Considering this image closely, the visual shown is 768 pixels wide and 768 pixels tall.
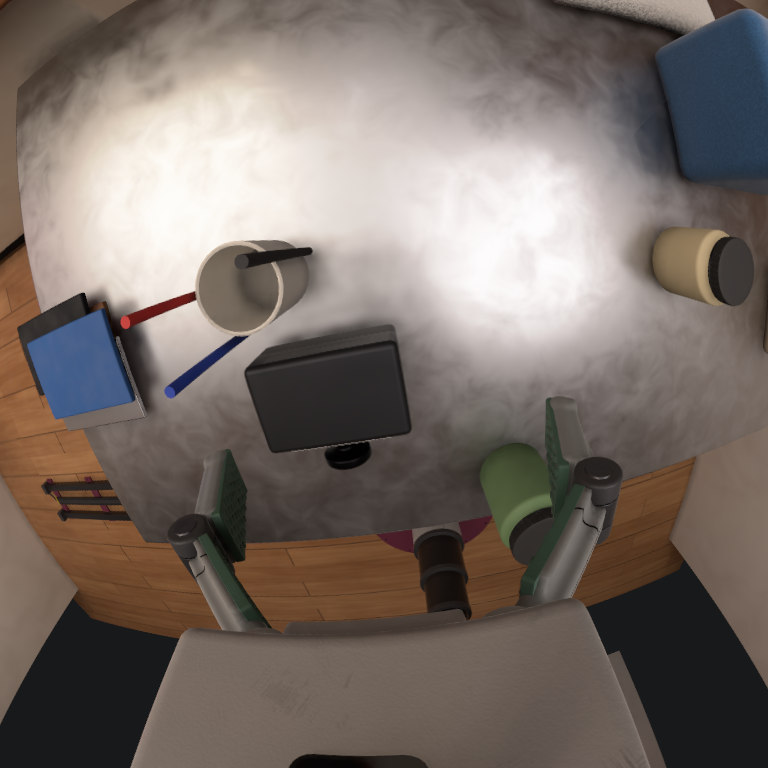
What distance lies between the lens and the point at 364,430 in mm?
401

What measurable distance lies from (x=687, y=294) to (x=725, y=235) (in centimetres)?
10.0

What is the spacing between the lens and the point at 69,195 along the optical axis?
0.363 metres

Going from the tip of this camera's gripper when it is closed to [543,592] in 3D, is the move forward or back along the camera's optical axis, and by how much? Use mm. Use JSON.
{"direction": "back", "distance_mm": 87}

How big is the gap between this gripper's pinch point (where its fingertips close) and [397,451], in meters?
0.367

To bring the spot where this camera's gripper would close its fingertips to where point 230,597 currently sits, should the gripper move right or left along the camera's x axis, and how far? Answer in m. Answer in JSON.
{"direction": "left", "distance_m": 0.040}

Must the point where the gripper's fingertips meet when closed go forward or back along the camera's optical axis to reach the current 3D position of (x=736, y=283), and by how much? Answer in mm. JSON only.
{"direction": "forward", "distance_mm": 134}

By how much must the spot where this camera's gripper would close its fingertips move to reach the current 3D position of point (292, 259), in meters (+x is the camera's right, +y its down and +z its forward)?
(-0.097, -0.158, 0.207)

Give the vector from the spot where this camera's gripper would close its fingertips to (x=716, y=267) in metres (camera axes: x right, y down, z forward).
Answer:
(0.383, -0.163, 0.134)

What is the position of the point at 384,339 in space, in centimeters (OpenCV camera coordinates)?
(0.1, -4.6, 37.6)

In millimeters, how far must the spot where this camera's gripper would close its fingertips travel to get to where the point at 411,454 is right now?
371

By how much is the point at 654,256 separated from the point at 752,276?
148mm

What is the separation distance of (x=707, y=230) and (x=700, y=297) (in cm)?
8.8

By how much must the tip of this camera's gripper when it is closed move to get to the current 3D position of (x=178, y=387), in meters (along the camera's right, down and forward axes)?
(-0.156, -0.026, 0.093)

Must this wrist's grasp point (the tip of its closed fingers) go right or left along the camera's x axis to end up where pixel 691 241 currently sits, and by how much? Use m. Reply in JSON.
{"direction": "right", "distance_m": 0.382}

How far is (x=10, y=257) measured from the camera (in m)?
1.101

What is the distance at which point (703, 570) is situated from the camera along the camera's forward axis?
137.9 cm

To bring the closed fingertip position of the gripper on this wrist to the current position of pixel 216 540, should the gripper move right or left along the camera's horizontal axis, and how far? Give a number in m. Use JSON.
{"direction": "left", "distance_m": 0.059}

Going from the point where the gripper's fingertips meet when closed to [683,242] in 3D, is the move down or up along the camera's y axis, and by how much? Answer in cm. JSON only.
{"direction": "up", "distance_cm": 20.9}

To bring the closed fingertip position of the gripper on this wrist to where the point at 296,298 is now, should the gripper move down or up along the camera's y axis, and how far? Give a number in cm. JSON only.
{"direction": "up", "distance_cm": 12.2}
